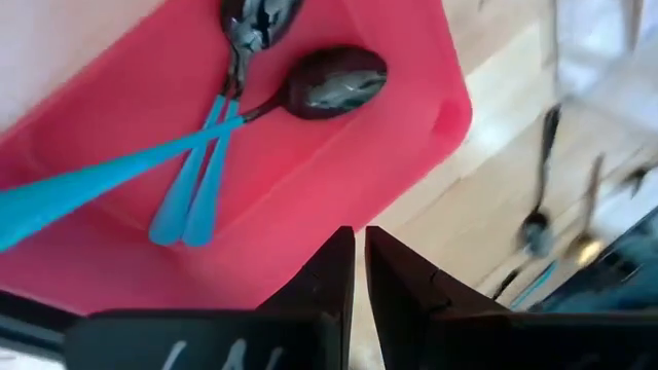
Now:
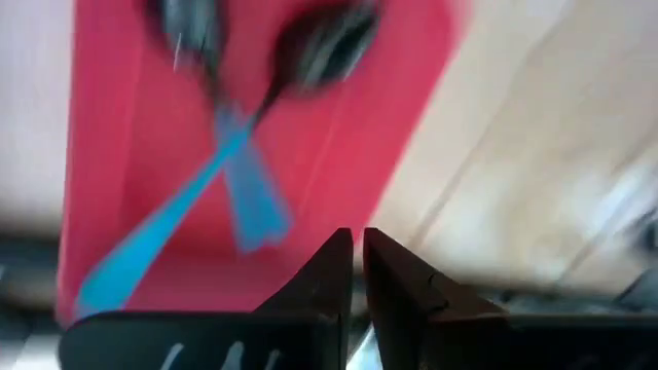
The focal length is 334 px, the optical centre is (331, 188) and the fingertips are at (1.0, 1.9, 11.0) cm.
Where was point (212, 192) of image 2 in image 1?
[163, 169]
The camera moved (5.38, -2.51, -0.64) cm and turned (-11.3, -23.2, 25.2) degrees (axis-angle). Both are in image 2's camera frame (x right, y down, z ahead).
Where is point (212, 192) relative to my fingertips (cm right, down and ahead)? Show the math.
Same point in image 1: (163, 169)
Lens distortion: small
Without the rotation = (163, 169) rotated by (11.3, 23.2, -25.2) degrees = (299, 148)
Shift in x = 299 - 212 = 87 px
Pixels from centre = 299 - 331 = -32 px
Depth = (focal length * move right - pixels from centre * move ahead) / shift = (334 * 5.38 - (-32) * (-0.64)) / 87 = (1796.92 - 20.48) / 87 = 1776.44 / 87 = 20.4 cm
Right of the camera = (x - centre x) * depth / focal length = (212 - 331) * 20.4 / 334 = -7.3 cm
Down from the camera = (y - centre y) * depth / focal length = (192 - 188) * 20.4 / 334 = 0.2 cm
From the fingertips = (right, down, depth) - fingertips = (-7.3, 0.2, 20.4) - (1.0, 1.9, 11.0) = (-8.3, -1.7, 9.4) cm
Is that point where the fingertips would close? no
